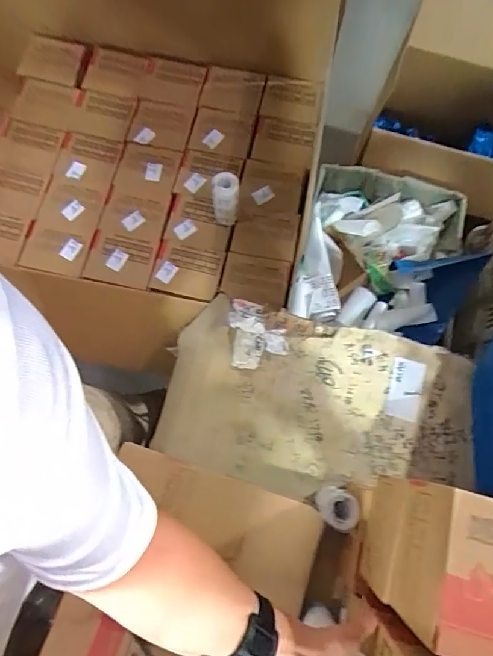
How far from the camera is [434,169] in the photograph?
3.637ft

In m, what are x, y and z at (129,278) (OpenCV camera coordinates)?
(-0.226, -0.095, 0.825)

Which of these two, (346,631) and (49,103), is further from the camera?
(49,103)

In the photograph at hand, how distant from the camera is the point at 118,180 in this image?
0.91 m

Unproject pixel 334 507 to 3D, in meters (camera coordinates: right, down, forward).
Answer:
(0.122, 0.250, 0.598)

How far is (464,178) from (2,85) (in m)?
1.19

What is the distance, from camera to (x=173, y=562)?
0.36 meters

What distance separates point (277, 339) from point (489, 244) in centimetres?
67.9

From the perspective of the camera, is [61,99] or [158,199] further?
[61,99]

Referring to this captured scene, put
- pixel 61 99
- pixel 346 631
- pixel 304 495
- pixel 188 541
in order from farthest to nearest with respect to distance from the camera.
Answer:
pixel 61 99, pixel 304 495, pixel 346 631, pixel 188 541

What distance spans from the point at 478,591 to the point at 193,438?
1.516 ft

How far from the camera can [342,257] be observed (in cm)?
113.2

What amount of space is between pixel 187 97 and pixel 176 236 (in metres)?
0.31

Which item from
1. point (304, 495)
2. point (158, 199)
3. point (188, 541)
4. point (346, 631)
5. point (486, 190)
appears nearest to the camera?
point (188, 541)

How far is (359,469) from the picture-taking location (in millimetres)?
693

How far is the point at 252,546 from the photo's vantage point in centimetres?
63.7

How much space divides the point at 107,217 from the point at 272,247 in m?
0.34

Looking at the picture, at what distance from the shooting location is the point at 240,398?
72.3cm

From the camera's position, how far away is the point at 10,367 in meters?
0.18

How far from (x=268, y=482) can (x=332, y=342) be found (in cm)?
25.5

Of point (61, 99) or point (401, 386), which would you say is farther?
point (61, 99)

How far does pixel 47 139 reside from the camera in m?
0.92

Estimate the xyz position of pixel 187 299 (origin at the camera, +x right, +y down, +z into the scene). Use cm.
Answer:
(-11.2, -5.4, 81.1)
